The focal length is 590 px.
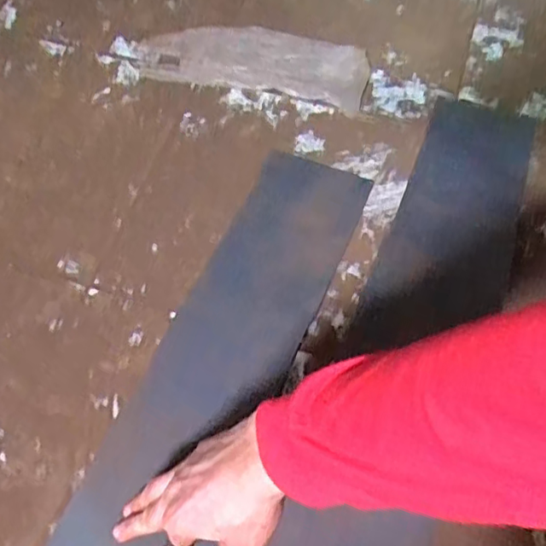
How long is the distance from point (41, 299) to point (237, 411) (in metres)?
0.221

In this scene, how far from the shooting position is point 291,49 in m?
0.705

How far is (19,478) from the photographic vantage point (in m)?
0.486

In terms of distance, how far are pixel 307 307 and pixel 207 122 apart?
0.252m

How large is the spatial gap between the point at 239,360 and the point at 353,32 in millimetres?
482

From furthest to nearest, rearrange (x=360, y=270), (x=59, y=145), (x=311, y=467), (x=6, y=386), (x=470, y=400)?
(x=59, y=145) → (x=360, y=270) → (x=6, y=386) → (x=311, y=467) → (x=470, y=400)

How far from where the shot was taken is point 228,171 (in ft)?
2.036

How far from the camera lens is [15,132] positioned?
0.661m

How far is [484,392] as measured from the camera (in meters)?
0.251

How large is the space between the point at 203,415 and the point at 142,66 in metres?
0.439

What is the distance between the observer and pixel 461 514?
269 mm

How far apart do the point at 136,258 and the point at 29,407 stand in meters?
0.170

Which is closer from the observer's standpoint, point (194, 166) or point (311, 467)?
point (311, 467)

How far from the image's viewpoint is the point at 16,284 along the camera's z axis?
1.881 ft

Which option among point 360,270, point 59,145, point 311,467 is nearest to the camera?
point 311,467

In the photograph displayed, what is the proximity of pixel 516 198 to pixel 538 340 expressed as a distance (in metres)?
0.403

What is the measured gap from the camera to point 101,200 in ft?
2.015

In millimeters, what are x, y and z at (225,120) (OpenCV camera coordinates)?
(-54, -173, 666)

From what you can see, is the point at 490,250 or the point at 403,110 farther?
the point at 403,110

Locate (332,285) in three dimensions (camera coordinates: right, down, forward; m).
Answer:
(0.058, 0.012, 0.570)

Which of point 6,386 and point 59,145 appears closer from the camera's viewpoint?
point 6,386

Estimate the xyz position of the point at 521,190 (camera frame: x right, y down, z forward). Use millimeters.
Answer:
(256, -85, 602)

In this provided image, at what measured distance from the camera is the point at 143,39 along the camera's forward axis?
73.8cm
